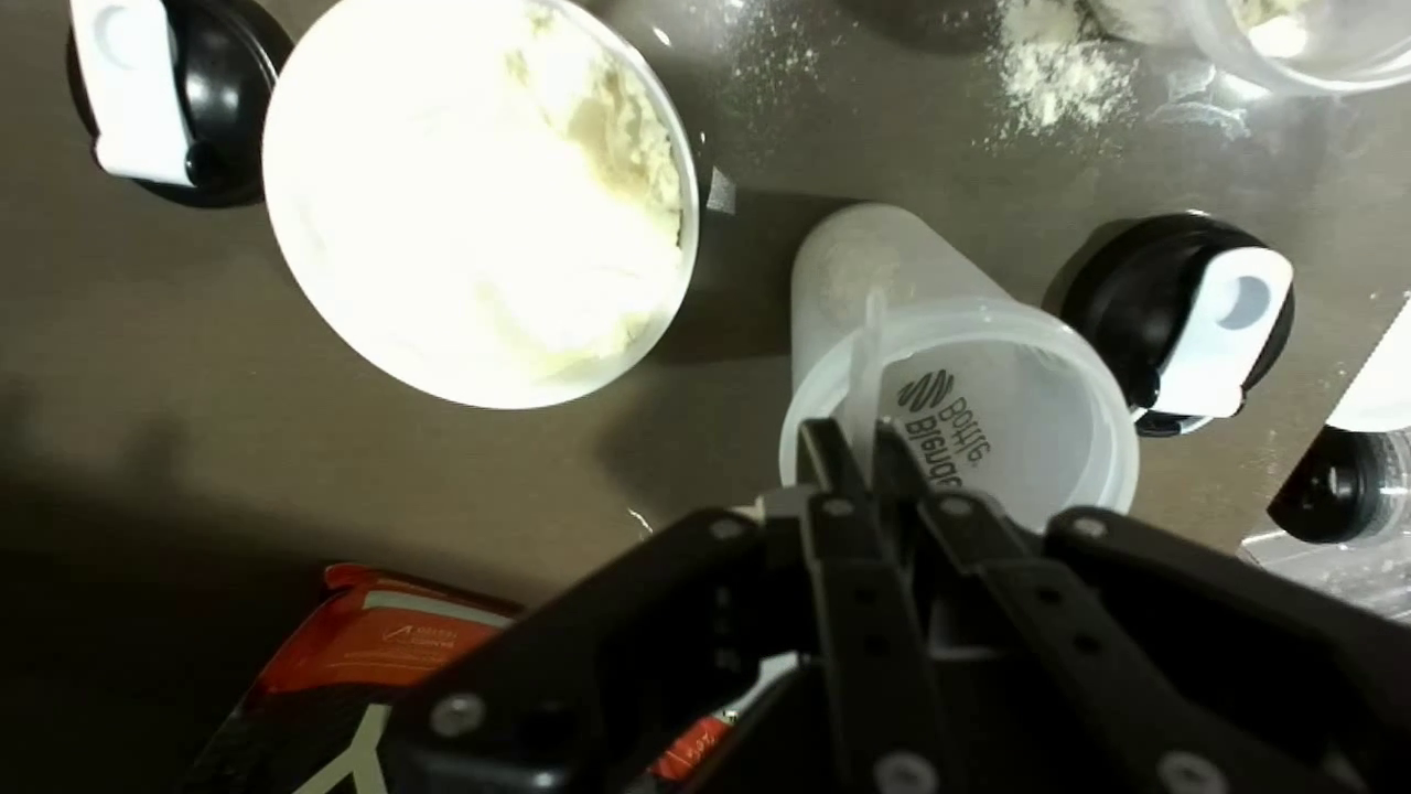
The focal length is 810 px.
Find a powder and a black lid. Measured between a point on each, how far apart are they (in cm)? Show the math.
Powder: pixel (1065, 84), depth ≈ 34.0 cm
Black lid: pixel (1129, 299), depth ≈ 35.4 cm
Gap in the image plane ≈ 9.5 cm
Depth gap = 35.4 - 34.0 = 1.4 cm
Total distance = √(gap in the image plane² + depth gap²) = √(9.5² + 1.4²) = 9.6 cm
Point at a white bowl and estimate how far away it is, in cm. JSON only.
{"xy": [340, 56], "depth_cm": 28.7}
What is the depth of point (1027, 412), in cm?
26.7
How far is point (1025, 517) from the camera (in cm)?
25.1
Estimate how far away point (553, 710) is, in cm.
8.7
